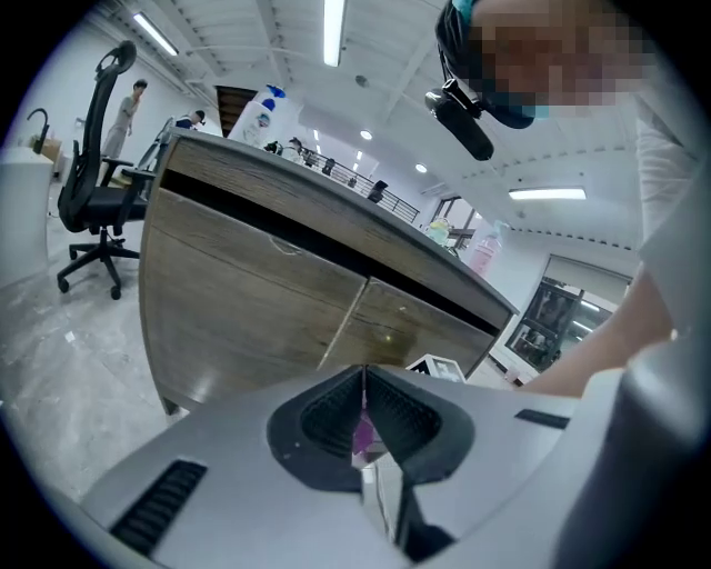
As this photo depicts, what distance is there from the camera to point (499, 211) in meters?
2.941

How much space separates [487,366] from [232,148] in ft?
13.046

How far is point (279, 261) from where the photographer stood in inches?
8.44

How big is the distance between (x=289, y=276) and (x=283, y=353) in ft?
0.455

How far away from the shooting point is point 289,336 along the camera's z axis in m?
0.251

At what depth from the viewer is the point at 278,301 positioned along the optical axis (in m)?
0.231

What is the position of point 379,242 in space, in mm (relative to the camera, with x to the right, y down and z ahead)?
(26, -57, 228)

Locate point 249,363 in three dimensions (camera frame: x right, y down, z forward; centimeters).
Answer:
(-20.0, 14.4, 25.5)

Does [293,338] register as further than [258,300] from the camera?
Yes

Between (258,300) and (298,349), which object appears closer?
(258,300)

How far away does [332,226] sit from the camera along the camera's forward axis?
8.29 inches

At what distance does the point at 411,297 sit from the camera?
0.270 meters

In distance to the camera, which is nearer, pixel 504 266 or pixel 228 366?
pixel 228 366

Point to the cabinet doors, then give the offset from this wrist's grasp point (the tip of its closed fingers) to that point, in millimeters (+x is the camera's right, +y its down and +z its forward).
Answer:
(257,301), offset (-160, -27, 115)

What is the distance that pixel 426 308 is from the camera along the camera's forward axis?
0.282m

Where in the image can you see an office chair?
(94, 190)

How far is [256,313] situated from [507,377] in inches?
152.83

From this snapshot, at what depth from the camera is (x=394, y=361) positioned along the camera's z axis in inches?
12.07

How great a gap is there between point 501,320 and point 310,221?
17.97 inches
